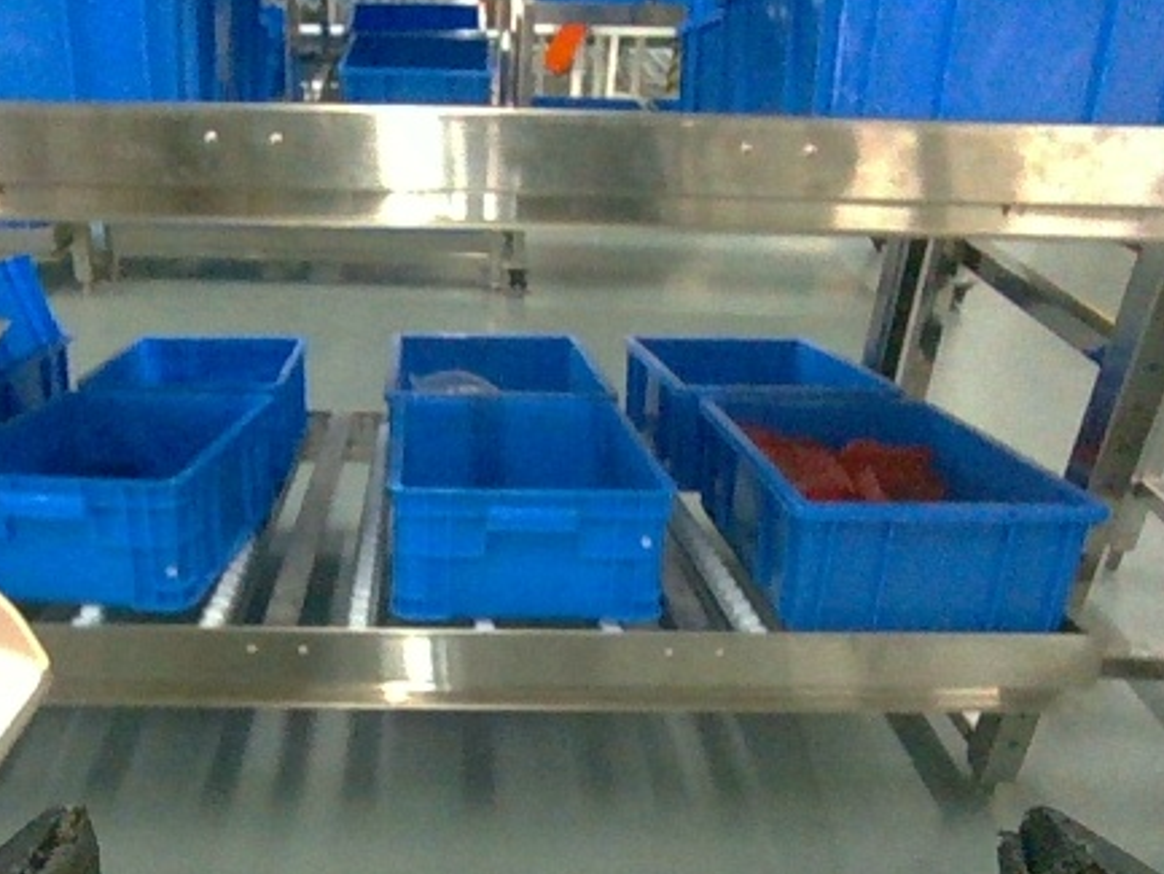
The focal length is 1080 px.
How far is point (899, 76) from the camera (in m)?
0.937
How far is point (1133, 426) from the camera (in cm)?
123.2
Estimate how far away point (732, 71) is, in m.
1.337
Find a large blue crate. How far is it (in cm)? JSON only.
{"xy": [565, 544], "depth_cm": 126.3}
